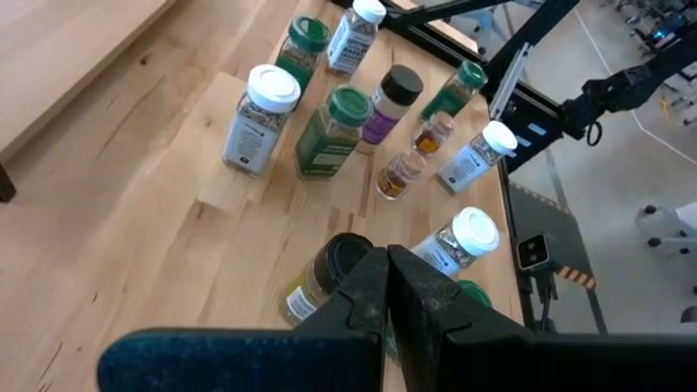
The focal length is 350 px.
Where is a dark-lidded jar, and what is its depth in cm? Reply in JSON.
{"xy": [330, 137], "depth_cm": 34.2}
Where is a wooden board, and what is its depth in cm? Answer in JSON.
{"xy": [63, 38], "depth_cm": 30.2}
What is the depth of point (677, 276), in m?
2.705
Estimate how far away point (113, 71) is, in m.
0.360
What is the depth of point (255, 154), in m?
0.341
